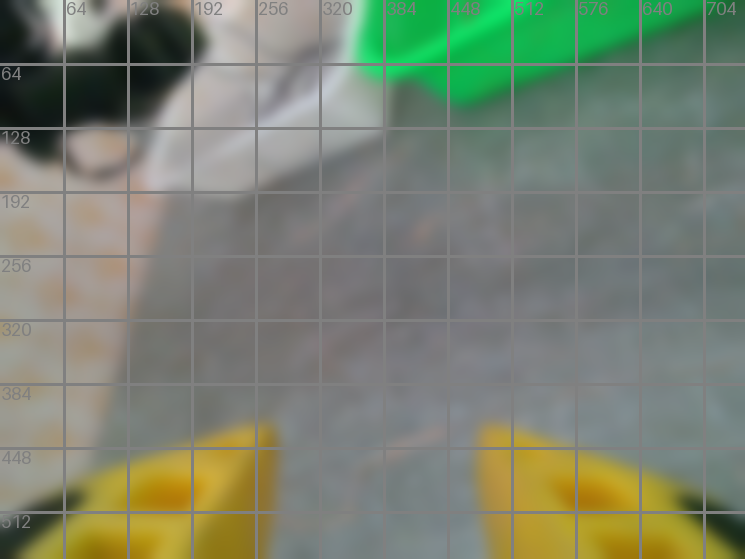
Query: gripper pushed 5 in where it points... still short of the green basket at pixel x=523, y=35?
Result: Yes.
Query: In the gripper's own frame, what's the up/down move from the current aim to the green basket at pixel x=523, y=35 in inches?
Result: Up by 3.4 in.
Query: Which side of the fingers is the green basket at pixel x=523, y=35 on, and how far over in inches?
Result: Right by 3.9 in.
